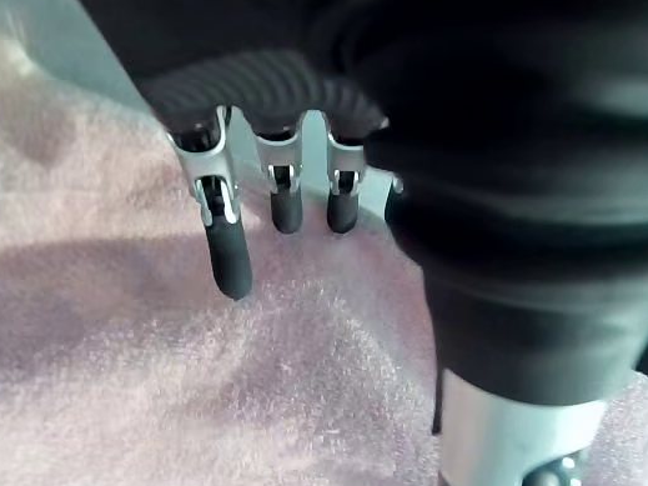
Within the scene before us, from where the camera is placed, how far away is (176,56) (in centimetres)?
7.3

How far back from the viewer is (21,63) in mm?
174

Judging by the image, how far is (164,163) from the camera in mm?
170

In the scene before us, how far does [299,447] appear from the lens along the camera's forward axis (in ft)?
0.453

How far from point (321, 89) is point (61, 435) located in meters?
0.144

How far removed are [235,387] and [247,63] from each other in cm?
11.7

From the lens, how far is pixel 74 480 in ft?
0.412

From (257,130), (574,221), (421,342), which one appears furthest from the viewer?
(421,342)

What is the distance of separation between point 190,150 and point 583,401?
0.116 metres

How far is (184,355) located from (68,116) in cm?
11.5

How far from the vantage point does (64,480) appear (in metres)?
0.125

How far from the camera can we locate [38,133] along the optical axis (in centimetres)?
16.8

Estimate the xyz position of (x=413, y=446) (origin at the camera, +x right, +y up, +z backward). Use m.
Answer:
(0.035, -0.080, -0.142)

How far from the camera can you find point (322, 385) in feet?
0.488

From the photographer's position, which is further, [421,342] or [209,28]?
[421,342]

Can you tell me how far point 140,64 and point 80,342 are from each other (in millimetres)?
111

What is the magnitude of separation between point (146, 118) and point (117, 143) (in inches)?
0.66

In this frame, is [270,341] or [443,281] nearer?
[443,281]

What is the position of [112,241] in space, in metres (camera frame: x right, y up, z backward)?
(-0.088, 0.000, -0.159)

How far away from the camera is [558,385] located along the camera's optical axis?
0.058m

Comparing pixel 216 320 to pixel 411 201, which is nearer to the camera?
pixel 411 201

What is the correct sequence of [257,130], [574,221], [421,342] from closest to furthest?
[574,221] < [257,130] < [421,342]

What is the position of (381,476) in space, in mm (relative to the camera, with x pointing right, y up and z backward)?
(22, -89, -137)
